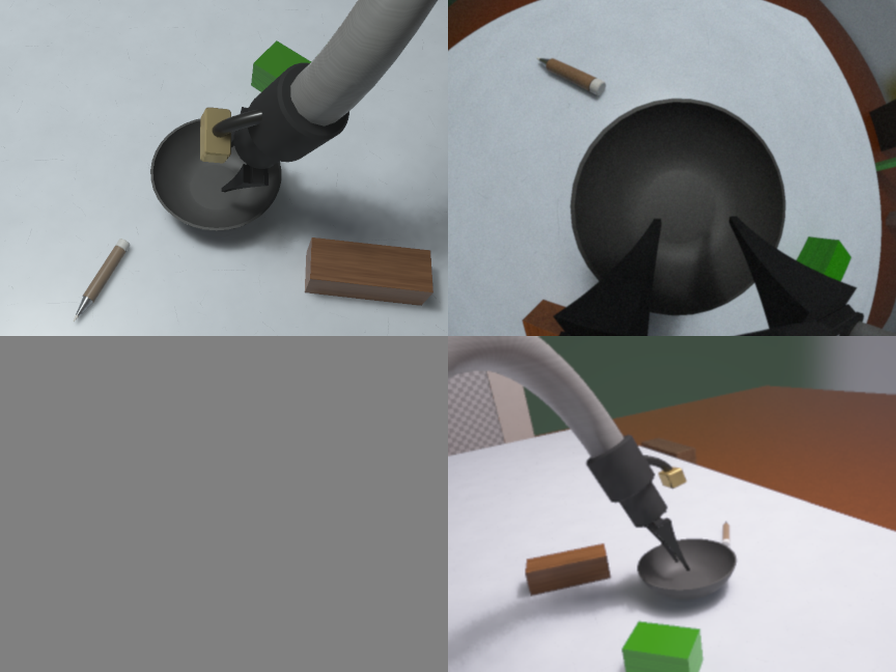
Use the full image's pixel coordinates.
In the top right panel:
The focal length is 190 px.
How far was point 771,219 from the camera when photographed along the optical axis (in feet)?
0.42

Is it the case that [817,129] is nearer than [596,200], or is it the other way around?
[596,200]

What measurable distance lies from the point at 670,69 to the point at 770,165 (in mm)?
137

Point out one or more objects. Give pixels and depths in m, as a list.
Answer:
- marker (574, 75): 0.144 m
- bowl (681, 187): 0.153 m

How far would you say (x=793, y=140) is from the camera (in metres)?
0.19

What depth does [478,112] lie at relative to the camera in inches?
5.16

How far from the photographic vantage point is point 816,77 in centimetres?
22.6

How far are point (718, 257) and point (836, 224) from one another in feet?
0.66

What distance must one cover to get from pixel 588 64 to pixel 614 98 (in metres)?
0.06

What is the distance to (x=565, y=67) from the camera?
14.3 cm

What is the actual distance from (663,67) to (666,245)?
17.1cm

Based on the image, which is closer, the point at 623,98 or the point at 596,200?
the point at 596,200

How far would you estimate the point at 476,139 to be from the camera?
0.416 ft

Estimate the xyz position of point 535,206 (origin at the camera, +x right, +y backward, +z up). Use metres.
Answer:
(-0.122, -0.133, -0.036)

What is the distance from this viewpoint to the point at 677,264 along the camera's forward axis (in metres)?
0.14

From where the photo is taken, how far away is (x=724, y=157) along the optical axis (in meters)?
0.15

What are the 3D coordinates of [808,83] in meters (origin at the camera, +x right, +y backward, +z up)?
(0.216, -0.216, 0.133)
